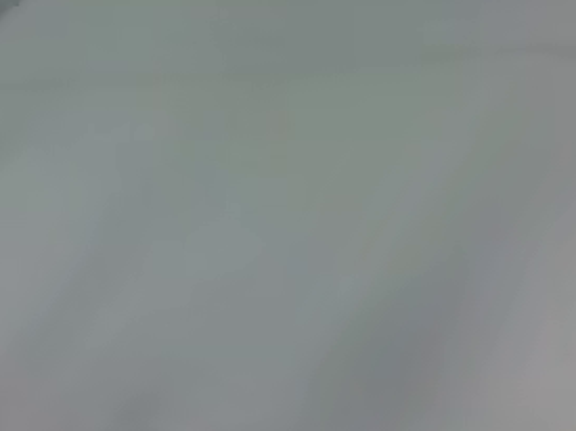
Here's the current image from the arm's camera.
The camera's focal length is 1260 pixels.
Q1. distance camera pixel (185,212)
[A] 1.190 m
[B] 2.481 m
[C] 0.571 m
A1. C

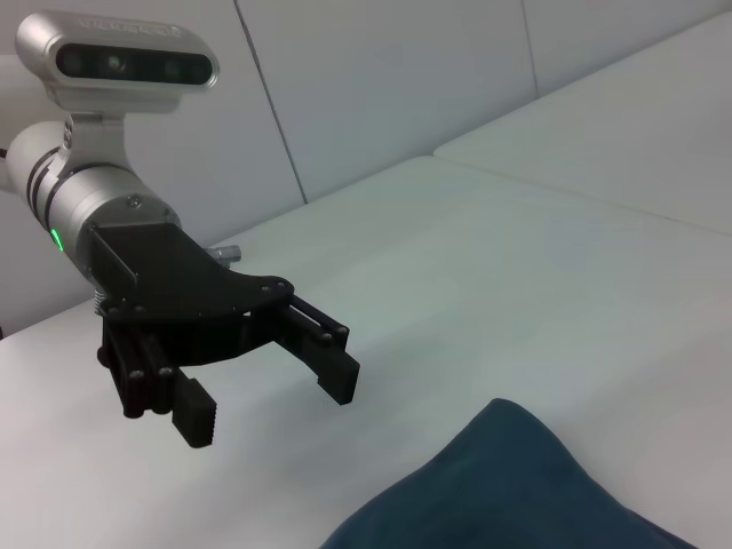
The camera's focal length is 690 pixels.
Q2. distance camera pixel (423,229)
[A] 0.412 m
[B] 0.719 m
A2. B

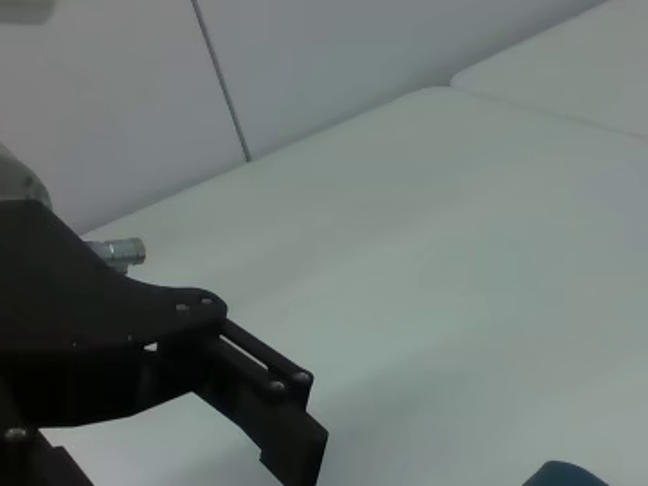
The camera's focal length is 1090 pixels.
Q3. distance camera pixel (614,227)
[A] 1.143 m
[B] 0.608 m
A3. B

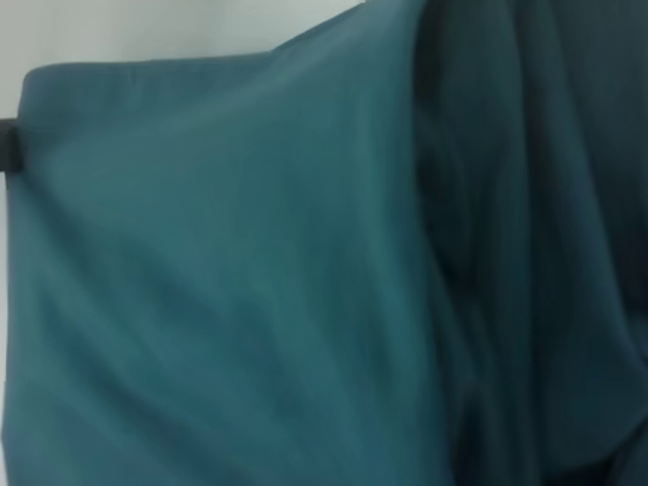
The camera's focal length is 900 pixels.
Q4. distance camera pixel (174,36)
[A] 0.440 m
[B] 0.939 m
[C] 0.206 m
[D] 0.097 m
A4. A

